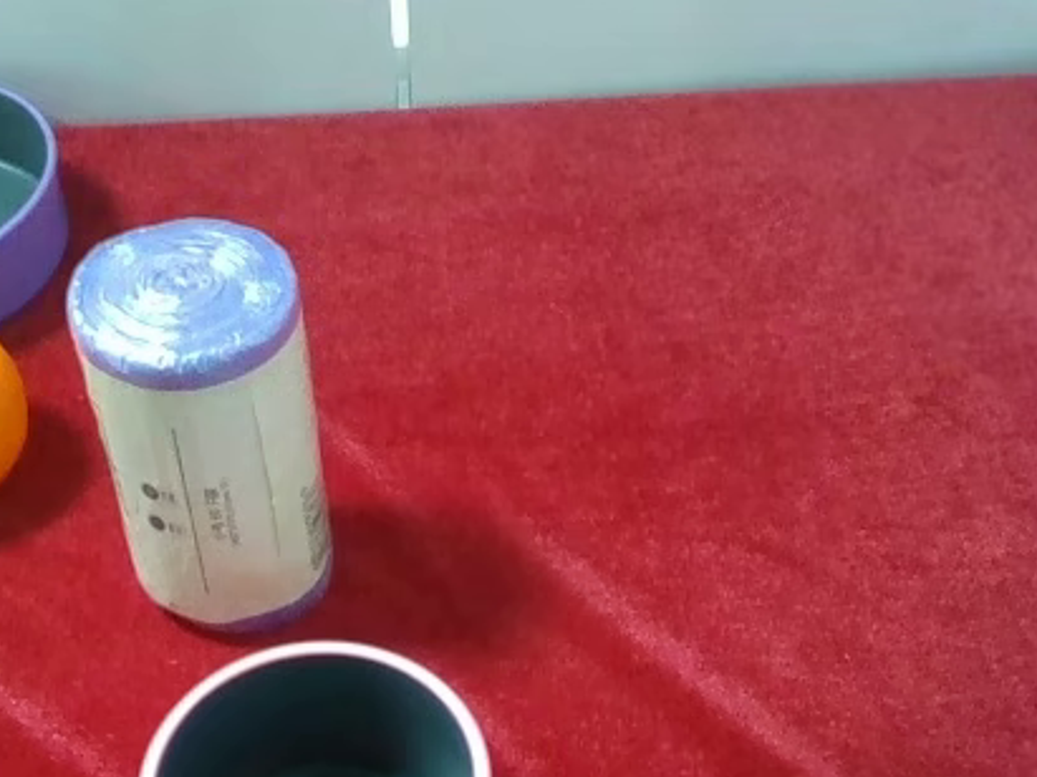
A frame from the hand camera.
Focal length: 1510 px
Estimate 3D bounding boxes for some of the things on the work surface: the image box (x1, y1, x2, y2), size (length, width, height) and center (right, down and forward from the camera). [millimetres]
1. plastic bag roll: [68, 219, 333, 631]; [60, 57, 114]; [-90, 18, 440] mm

